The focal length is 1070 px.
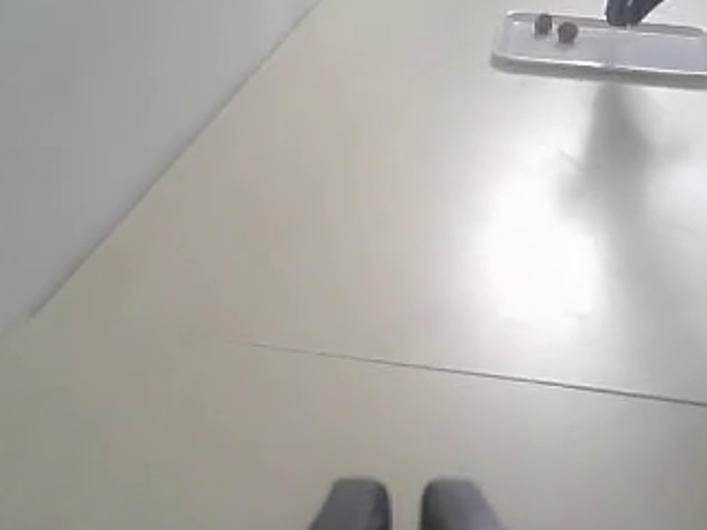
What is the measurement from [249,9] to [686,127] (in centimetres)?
42.5

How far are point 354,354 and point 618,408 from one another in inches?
6.53

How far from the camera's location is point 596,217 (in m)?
0.837

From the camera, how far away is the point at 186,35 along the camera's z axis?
883 mm

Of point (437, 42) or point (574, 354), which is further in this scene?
point (437, 42)

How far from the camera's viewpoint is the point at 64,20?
69.1 cm

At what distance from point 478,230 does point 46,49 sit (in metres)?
0.332

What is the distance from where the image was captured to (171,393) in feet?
2.102

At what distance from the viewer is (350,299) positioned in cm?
73.0

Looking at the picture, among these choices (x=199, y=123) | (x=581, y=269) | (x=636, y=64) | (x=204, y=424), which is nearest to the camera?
(x=204, y=424)

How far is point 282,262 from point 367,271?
6.2cm

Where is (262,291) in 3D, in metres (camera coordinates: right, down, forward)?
(-0.062, 0.018, 0.739)

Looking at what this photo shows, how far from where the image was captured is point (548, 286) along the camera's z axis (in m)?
0.745

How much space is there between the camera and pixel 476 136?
0.973m

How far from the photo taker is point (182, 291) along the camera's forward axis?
740 millimetres

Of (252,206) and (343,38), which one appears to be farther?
(343,38)

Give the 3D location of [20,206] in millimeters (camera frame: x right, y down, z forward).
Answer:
(-199, -35, 665)

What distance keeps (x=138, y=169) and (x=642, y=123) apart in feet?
1.551

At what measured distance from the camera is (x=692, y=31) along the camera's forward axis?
122.3 centimetres

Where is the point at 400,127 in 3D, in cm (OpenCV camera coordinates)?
(4.3, -12.6, 98.6)

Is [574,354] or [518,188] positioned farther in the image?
[518,188]

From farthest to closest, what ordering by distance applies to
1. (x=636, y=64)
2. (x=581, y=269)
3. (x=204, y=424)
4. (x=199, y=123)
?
(x=636, y=64), (x=199, y=123), (x=581, y=269), (x=204, y=424)

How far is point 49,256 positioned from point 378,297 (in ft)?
0.706
